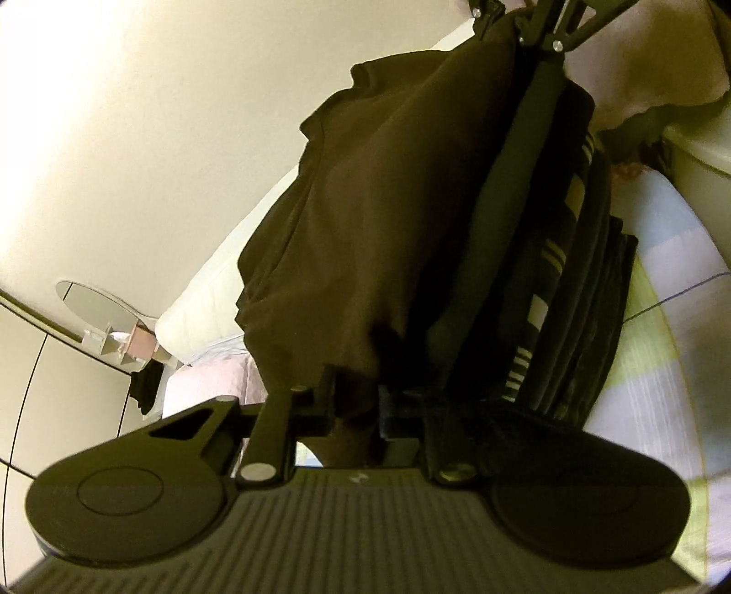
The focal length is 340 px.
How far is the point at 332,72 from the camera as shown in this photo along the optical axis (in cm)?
54.3

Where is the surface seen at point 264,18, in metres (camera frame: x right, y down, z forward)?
(-0.177, -0.515, 0.438)

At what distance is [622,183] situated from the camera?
0.395 m

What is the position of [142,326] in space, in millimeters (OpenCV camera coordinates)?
(-964, 124, 1254)

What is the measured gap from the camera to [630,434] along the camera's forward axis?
27.8 centimetres

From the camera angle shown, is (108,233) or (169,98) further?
(108,233)

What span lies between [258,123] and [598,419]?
79.0cm

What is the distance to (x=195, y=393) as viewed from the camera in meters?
0.743

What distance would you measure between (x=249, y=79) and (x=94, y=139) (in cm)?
45.8

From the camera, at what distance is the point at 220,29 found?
0.443 metres

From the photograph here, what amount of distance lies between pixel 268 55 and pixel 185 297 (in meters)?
0.775

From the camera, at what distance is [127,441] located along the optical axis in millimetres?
65

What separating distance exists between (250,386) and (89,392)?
1.435m

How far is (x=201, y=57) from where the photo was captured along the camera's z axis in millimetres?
486

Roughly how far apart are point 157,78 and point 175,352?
883 mm

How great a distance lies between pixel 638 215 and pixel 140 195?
1102 millimetres

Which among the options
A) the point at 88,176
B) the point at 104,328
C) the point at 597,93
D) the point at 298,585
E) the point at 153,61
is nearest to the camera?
the point at 298,585

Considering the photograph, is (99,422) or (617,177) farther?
(99,422)

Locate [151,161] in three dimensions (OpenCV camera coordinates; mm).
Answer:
(-521, -341, 670)

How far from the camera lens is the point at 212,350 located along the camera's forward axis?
88.4 centimetres

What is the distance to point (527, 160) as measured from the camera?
0.400 feet

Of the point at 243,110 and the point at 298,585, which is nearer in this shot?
the point at 298,585

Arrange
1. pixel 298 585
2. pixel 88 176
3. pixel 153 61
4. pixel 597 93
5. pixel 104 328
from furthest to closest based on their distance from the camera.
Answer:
1. pixel 104 328
2. pixel 88 176
3. pixel 153 61
4. pixel 597 93
5. pixel 298 585
